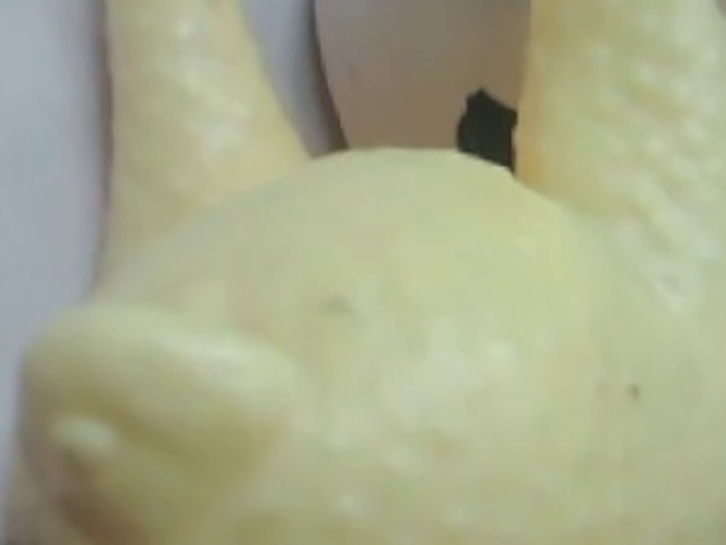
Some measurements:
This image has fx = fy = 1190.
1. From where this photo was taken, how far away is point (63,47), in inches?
6.7 in.
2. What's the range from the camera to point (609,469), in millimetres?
106 mm.
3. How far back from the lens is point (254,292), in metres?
0.105 m.
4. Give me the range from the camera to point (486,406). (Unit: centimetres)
10.3 cm.
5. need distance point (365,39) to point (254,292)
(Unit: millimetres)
91 mm.
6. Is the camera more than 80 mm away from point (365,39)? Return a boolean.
True
